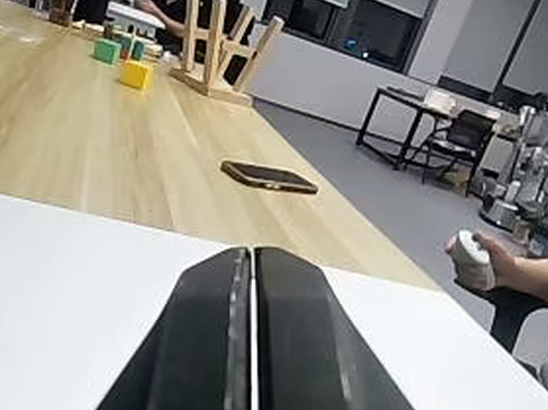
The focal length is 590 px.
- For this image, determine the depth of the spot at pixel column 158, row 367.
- 6.5 cm.
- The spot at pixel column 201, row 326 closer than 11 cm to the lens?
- Yes.
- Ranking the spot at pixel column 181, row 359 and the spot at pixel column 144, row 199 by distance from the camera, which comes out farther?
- The spot at pixel column 144, row 199.
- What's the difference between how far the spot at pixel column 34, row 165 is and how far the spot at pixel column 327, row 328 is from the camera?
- 51.2 cm.
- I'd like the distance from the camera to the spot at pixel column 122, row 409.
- 6.3 cm.
